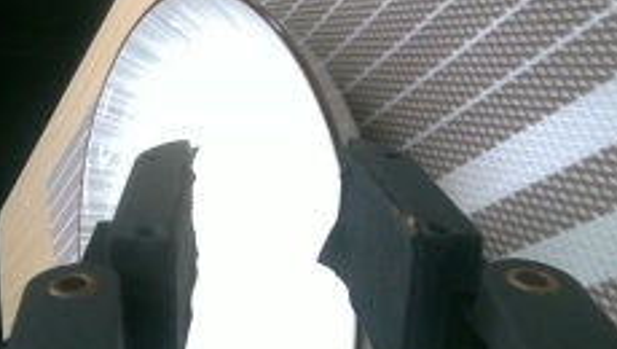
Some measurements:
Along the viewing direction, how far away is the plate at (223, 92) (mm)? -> The plate at (223, 92) is at a depth of 214 millimeters.
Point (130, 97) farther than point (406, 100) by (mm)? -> Seen from the camera, point (130, 97) lies further off than point (406, 100) by about 80 millimeters.
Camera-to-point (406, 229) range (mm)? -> The picture puts point (406, 229) at a depth of 79 millimeters.
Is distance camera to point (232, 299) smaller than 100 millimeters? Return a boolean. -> False
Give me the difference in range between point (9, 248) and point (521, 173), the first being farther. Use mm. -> From the camera, point (9, 248) is more distant than point (521, 173) by 372 millimeters.
